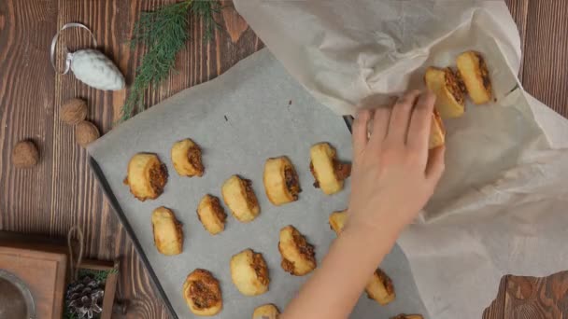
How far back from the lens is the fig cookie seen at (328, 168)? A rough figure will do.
That's 38 in.
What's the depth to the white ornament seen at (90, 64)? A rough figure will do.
Approximately 39 in.
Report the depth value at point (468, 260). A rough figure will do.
Somewhere near 36 in.
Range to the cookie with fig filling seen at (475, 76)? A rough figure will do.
Depth: 36 in.
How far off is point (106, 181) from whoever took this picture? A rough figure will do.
Approximately 39 in.
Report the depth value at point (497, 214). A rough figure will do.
I'd estimate 36 in.
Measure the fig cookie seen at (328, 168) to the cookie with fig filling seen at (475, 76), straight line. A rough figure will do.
About 8 in, straight-line.
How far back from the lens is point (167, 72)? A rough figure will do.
Roughly 40 in.
